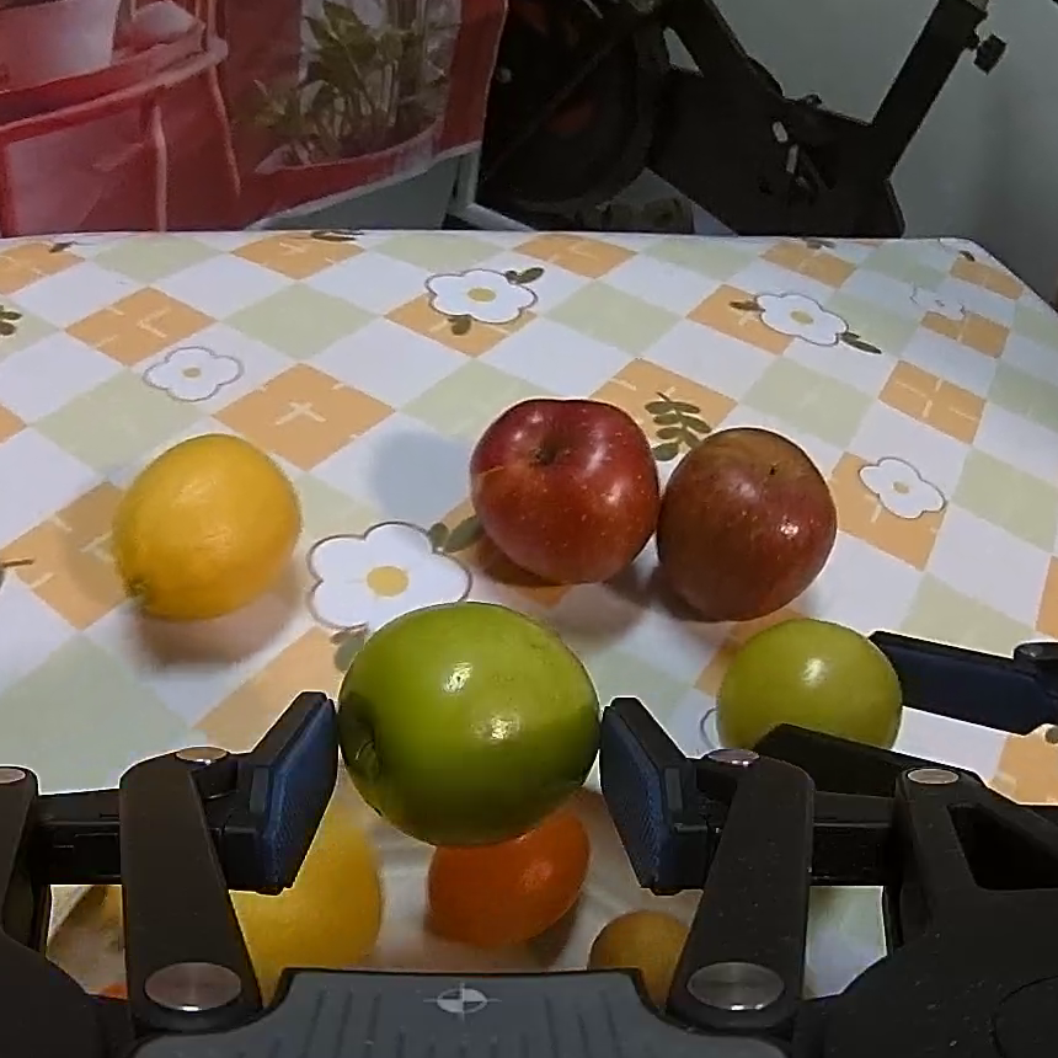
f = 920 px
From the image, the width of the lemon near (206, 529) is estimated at six centimetres.
